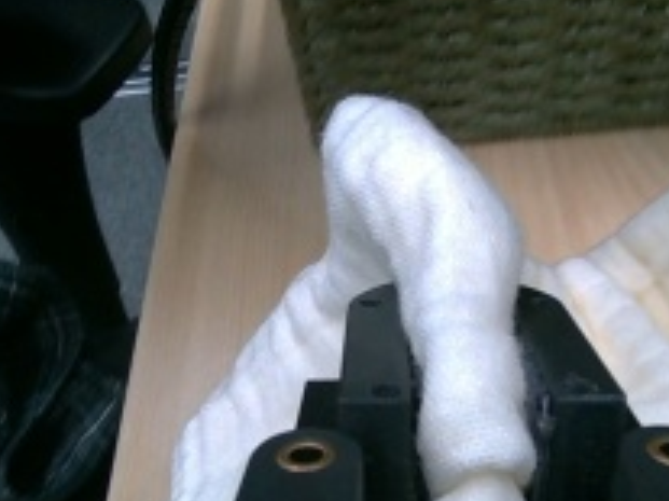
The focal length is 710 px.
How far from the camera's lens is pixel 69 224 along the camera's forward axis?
1.452 ft

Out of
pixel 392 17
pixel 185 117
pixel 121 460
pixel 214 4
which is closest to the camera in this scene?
pixel 121 460

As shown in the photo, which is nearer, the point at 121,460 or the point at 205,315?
the point at 121,460

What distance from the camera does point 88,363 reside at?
0.327 m

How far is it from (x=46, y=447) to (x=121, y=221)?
957mm

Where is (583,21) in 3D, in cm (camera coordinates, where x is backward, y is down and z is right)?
(-26.7, -8.8, 9.6)

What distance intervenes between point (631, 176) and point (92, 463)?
25.0 centimetres

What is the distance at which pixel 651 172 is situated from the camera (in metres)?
0.287

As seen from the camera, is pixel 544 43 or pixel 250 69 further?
pixel 250 69

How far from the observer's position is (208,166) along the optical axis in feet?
1.074

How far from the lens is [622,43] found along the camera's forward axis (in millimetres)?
272

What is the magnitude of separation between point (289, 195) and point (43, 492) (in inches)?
6.10

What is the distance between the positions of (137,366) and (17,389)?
8.9 cm

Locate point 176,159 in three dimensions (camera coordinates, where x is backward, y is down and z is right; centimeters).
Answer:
(-33.3, -4.1, -7.2)

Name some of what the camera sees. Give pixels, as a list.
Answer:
- cloth [441, 328]

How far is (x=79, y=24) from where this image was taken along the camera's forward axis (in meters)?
0.348

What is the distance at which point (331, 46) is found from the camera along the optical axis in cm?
27.9

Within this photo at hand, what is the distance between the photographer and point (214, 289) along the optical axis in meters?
0.284
